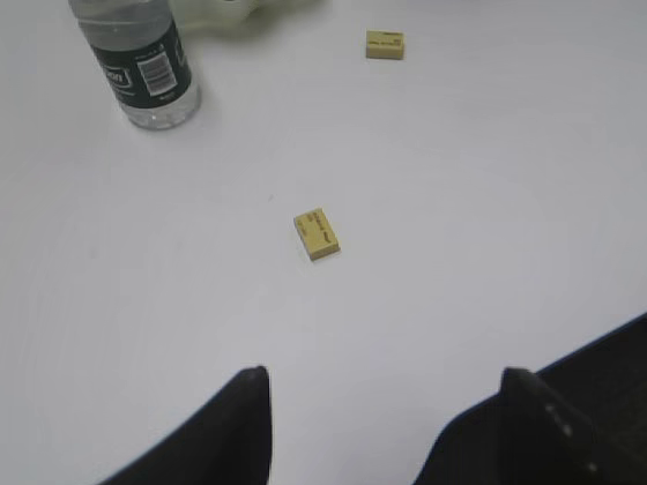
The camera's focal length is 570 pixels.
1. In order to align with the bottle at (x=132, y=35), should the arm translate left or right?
left
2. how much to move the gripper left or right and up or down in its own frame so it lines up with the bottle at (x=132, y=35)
Left: 0.158 metres, up: 0.074 metres
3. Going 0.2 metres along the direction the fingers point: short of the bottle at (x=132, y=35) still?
Yes
